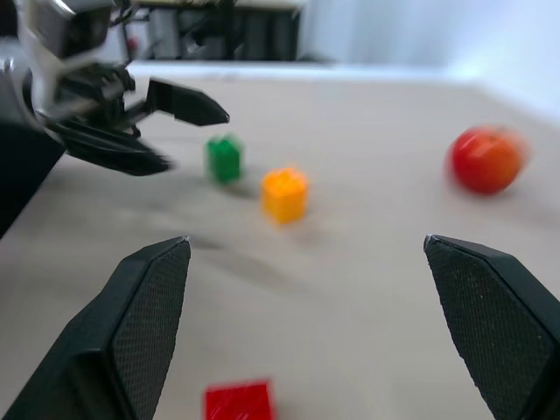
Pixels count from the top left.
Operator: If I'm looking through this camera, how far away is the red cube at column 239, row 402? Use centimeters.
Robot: 14.9 centimeters
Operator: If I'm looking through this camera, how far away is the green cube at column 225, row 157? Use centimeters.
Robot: 36.1 centimeters
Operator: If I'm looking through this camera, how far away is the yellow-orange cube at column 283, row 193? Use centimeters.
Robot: 31.5 centimeters
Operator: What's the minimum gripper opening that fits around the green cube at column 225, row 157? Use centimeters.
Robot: 3.8 centimeters
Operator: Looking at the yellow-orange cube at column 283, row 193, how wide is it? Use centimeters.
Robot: 4.4 centimeters
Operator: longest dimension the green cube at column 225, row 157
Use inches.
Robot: 2.2 inches
